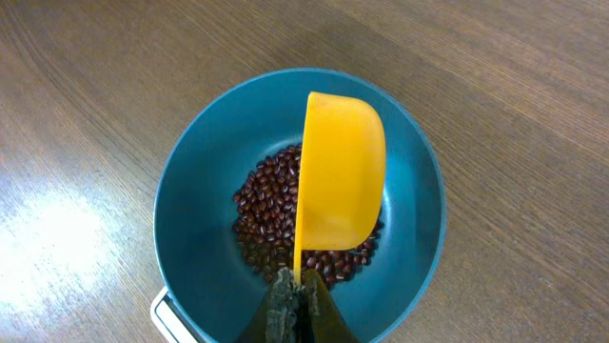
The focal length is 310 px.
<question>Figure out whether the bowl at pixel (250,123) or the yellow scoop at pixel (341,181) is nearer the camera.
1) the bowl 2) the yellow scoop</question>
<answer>2) the yellow scoop</answer>
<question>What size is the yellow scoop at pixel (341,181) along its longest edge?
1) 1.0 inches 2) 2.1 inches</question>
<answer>2) 2.1 inches</answer>
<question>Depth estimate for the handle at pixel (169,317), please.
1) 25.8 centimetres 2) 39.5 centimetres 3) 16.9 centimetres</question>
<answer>1) 25.8 centimetres</answer>
